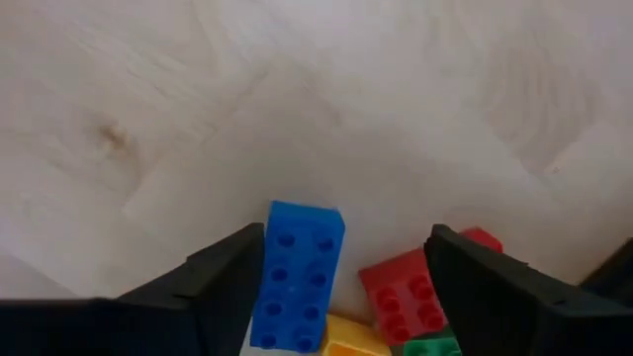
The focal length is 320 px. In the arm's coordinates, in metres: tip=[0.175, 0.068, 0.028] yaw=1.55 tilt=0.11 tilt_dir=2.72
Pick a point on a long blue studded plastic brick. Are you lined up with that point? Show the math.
Long blue studded plastic brick: pixel (295, 277)
Where the gripper would land: (335, 197)
Error right in the picture ≈ -0.018 m
Error up in the picture ≈ -0.028 m
Picture right, in the arm's axes = (cos(yaw), sin(yaw)) = (cos(1.55), sin(1.55)) = (0.021, 1.000)
Picture up, in the arm's axes = (-sin(yaw), cos(yaw)) = (-1.000, 0.021)
Move = error right · picture right + error up · picture up = -0.018 · (0.021, 1.000) + (-0.028) · (-1.000, 0.021) = (0.028, -0.019) m
Target = tip + move = (0.175, 0.068) + (0.028, -0.019) = (0.203, 0.049) m
Distance to move = √(0.028² + (-0.019)²) = 0.034 m
Lined up (within 0.02 m)? 0.034 ≥ 0.02, so no
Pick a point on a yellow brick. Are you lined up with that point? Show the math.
Yellow brick: pixel (340, 340)
Where the gripper would land: (335, 197)
Error right in the picture ≈ 0.001 m
Error up in the picture ≈ -0.061 m
Picture right, in the arm's axes = (cos(yaw), sin(yaw)) = (cos(1.55), sin(1.55)) = (0.021, 1.000)
Picture up, in the arm's axes = (-sin(yaw), cos(yaw)) = (-1.000, 0.021)
Move = error right · picture right + error up · picture up = 0.001 · (0.021, 1.000) + (-0.061) · (-1.000, 0.021) = (0.061, 0.000) m
Target = tip + move = (0.175, 0.068) + (0.061, 0.000) = (0.236, 0.068) m
Distance to move = √(0.061² + 0.000²) = 0.061 m
Lined up (within 0.02 m)? 0.061 ≥ 0.02, so no
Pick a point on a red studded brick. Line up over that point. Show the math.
Red studded brick: pixel (406, 296)
Where the gripper would land: (335, 197)
Error right in the picture ≈ 0.031 m
Error up in the picture ≈ -0.040 m
Picture right, in the arm's axes = (cos(yaw), sin(yaw)) = (cos(1.55), sin(1.55)) = (0.021, 1.000)
Picture up, in the arm's axes = (-sin(yaw), cos(yaw)) = (-1.000, 0.021)
Move = error right · picture right + error up · picture up = 0.031 · (0.021, 1.000) + (-0.040) · (-1.000, 0.021) = (0.041, 0.030) m
Target = tip + move = (0.175, 0.068) + (0.041, 0.030) = (0.216, 0.098) m
Distance to move = √(0.041² + 0.030²) = 0.051 m
Lined up before the move (within 0.02 m)? 0.051 ≥ 0.02, so no
